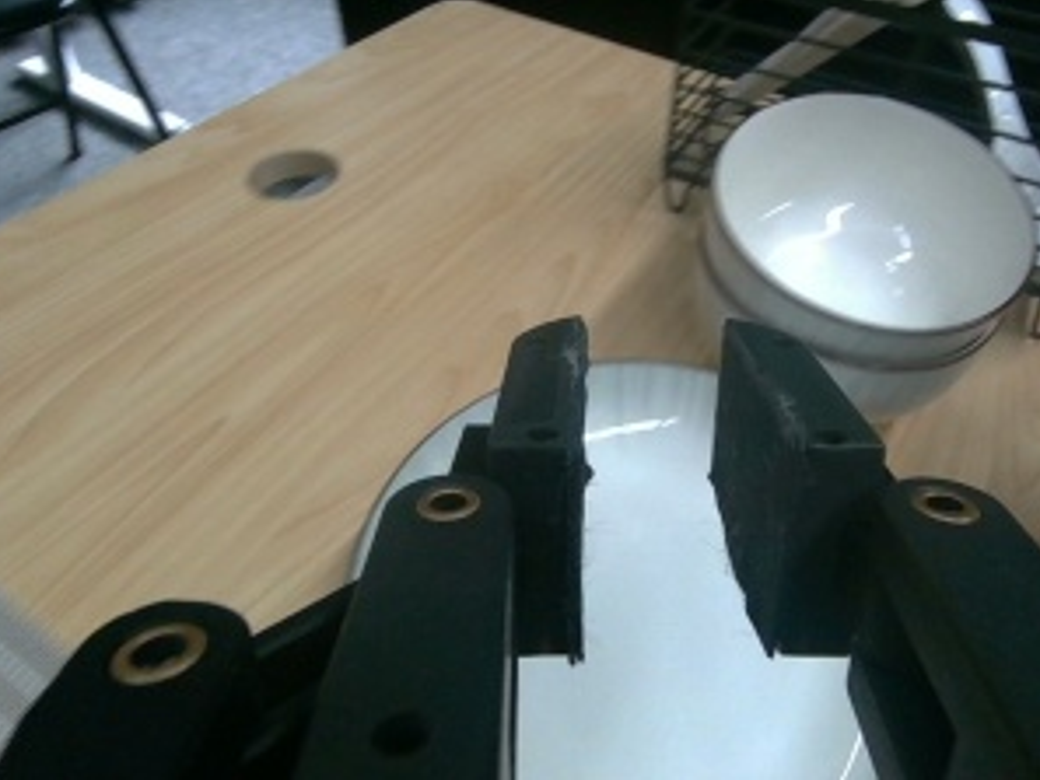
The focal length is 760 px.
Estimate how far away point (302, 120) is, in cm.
46.1
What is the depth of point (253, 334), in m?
0.338
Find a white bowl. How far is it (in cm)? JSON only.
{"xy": [870, 218], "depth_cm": 29.6}
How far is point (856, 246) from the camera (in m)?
0.289
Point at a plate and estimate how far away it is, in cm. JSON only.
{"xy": [663, 638], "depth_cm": 23.8}
